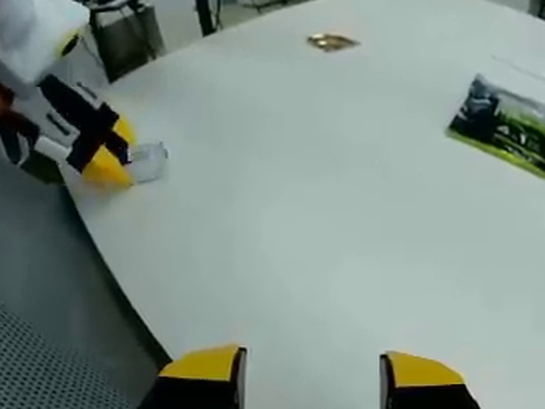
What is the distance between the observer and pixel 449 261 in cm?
18.6

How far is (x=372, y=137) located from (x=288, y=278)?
156 mm

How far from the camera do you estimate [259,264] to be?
0.207m

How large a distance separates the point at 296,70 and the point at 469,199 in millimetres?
269

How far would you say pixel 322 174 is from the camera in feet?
0.836

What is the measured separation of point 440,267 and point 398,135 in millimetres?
139

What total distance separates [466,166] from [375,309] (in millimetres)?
155

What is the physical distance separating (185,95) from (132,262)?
0.787 ft

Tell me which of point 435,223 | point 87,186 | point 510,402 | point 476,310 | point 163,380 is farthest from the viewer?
point 87,186

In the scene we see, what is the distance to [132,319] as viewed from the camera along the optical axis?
0.193 m

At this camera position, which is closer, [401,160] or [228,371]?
[228,371]

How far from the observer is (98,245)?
235 mm

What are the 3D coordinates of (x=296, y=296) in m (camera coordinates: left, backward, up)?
(-0.014, -0.188, -0.054)

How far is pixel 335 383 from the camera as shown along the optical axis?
150 millimetres

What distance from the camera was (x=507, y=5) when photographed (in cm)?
143.7

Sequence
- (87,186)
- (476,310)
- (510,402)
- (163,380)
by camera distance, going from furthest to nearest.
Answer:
(87,186), (476,310), (510,402), (163,380)

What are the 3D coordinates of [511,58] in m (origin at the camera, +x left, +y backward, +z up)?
(-0.391, -0.396, 0.246)

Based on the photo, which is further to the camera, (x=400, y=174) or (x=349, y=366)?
(x=400, y=174)

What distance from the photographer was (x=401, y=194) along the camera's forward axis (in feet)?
0.756

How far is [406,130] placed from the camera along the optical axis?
0.281m

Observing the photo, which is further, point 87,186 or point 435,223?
point 87,186

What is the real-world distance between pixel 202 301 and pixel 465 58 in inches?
18.67

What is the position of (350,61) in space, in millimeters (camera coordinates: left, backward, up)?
(-101, -397, 191)
